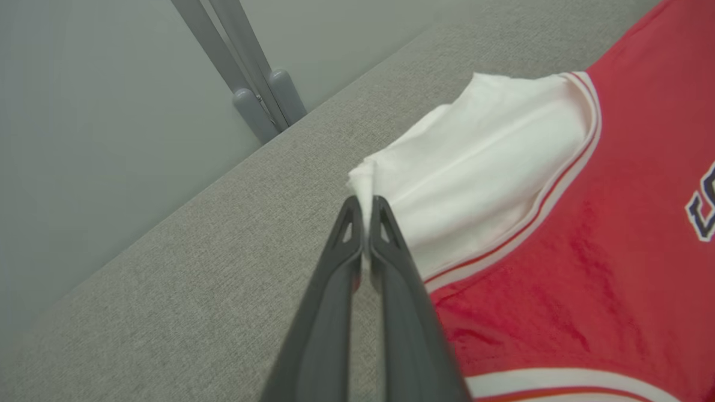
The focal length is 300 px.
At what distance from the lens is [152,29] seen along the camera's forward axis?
1.179 feet

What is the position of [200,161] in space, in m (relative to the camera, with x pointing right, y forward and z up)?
(-0.285, 0.527, 0.072)

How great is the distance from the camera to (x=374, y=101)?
10.59 inches

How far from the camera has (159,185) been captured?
503 mm

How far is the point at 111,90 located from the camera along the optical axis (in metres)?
0.372

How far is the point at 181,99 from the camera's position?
1.440 feet

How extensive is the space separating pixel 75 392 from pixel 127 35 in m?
0.387

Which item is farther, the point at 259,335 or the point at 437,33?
the point at 437,33

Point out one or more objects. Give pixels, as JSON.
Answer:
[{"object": "white sleeve", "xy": [482, 145]}]

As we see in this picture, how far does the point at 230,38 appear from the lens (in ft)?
1.400

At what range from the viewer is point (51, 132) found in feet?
1.168

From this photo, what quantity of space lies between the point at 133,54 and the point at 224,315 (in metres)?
0.381

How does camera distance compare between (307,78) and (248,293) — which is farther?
(307,78)

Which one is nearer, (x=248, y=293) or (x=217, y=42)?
(x=248, y=293)

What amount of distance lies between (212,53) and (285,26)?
0.124 m

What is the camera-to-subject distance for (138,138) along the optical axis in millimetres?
433

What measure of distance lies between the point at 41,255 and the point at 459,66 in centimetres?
65.1

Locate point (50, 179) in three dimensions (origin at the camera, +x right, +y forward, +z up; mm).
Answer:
(-426, 387, 29)
